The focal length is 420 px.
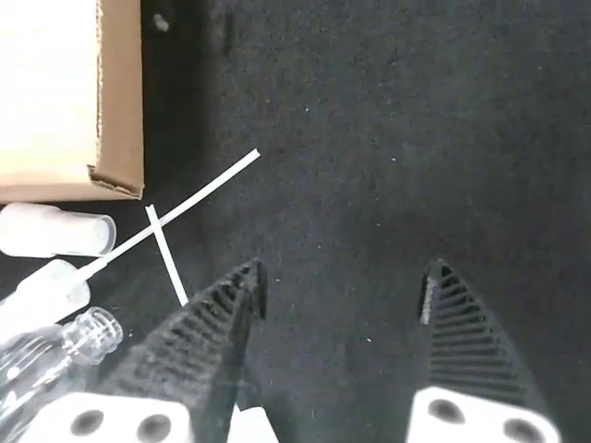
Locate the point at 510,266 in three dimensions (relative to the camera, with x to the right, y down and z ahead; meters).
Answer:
(0.098, 0.022, 0.187)

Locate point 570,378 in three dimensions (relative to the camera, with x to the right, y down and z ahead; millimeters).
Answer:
(124, 72, 186)

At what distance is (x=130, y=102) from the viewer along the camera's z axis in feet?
0.580

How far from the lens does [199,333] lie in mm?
99

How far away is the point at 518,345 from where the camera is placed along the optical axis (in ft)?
0.612

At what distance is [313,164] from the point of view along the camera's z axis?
18.9 centimetres

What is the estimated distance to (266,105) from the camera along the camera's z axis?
19.0cm

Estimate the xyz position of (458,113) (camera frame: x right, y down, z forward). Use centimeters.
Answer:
(7.6, -4.7, 19.0)

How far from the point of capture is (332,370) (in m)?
0.186

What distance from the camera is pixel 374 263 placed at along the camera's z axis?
187mm

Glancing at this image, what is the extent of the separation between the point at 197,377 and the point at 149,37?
0.162 m

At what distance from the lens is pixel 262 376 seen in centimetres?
18.5

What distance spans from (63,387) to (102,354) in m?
0.019

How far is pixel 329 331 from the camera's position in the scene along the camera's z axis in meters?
0.186

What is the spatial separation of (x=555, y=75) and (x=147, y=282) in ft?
0.674

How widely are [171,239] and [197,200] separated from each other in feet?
0.068

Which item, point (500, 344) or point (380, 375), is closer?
point (500, 344)

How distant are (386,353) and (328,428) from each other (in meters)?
0.041

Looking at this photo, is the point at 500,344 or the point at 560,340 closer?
the point at 500,344

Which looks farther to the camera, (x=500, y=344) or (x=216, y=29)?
(x=216, y=29)

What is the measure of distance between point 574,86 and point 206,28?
0.169 m
